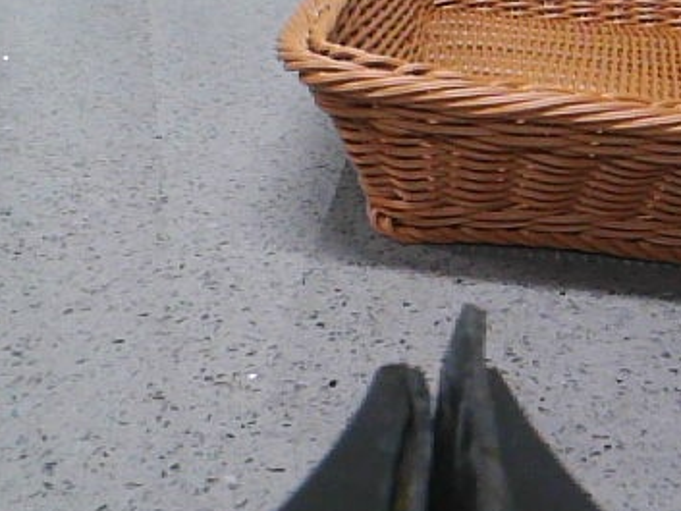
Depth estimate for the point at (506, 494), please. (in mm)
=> Roughly 78 mm from the viewpoint.
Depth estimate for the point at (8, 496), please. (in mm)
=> Roughly 214 mm from the viewpoint.
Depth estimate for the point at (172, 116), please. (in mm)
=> Roughly 411 mm from the viewpoint.
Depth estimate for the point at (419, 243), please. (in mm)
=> Roughly 320 mm from the viewpoint.
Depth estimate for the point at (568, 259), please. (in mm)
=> Roughly 315 mm from the viewpoint.
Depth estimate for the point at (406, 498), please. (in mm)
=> Roughly 86 mm from the viewpoint.
